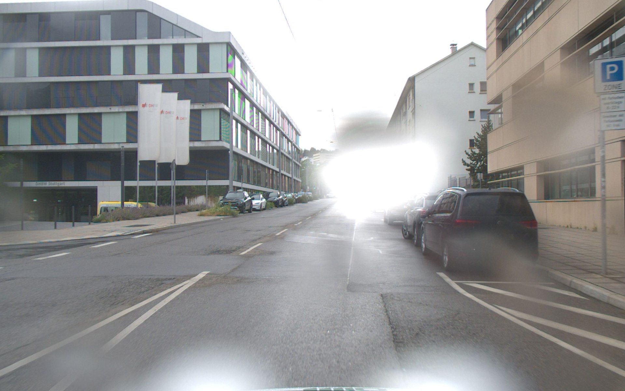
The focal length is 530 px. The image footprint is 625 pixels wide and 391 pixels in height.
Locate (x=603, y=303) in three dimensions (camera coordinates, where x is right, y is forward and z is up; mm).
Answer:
(4150, 7642, -1539)

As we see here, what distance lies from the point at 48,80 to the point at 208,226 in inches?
1658

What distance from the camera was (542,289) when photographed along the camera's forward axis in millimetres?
8682

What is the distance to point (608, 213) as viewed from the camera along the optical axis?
700 inches

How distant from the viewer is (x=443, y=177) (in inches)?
2123

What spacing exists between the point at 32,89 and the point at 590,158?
185 feet

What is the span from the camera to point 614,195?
683 inches

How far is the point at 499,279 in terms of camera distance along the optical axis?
380 inches

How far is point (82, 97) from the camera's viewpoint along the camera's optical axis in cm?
5697

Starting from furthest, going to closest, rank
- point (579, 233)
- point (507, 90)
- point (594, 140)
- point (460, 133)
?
point (460, 133) > point (507, 90) > point (594, 140) > point (579, 233)

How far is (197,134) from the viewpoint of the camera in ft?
175

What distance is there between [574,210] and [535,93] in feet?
26.5

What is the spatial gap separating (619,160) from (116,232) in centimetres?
1835

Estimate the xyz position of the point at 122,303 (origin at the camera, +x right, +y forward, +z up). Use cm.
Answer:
(-281, 756, -152)

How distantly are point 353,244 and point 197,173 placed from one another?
1665 inches

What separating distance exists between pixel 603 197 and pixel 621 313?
12.8m

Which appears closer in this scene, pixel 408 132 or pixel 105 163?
pixel 105 163

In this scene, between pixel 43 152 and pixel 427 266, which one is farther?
pixel 43 152

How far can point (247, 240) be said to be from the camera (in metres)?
17.4

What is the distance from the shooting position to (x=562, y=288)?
8.70 m

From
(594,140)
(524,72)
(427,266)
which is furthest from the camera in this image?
(524,72)

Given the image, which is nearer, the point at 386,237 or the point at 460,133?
the point at 386,237

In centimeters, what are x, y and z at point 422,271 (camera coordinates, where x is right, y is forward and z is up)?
(210, 1053, -151)
